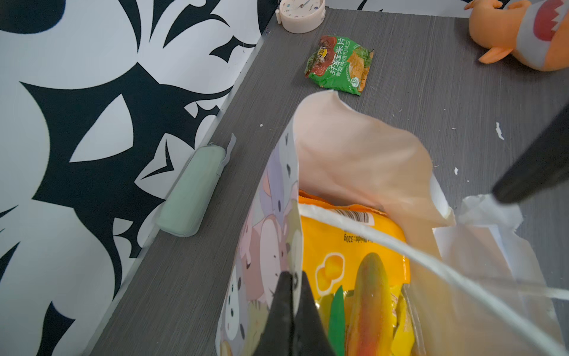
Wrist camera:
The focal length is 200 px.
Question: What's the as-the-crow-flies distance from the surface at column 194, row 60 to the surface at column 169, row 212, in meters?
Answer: Roughly 0.296m.

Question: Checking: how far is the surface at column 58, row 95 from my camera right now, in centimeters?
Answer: About 25.9cm.

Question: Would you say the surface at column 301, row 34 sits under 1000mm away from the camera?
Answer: yes

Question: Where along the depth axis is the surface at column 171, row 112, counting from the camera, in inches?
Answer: The surface at column 171, row 112 sits about 15.9in away.

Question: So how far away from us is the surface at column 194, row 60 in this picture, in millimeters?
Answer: Roughly 423mm.

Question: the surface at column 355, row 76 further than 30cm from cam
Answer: yes

